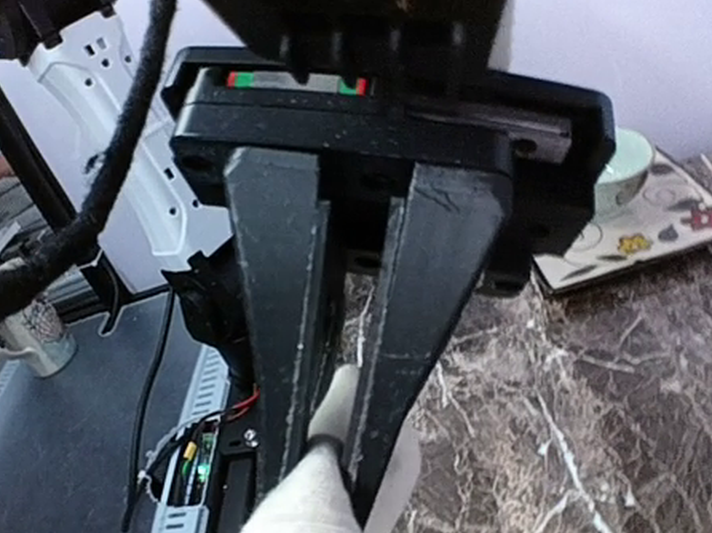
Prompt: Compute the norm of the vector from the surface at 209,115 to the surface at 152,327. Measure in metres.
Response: 0.568 metres

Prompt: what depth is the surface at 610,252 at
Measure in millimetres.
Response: 467 millimetres

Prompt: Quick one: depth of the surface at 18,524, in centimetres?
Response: 41.3 centimetres

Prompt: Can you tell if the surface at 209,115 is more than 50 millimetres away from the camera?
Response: Yes

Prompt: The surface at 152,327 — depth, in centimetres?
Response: 62.2 centimetres

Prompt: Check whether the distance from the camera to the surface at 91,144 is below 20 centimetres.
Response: No

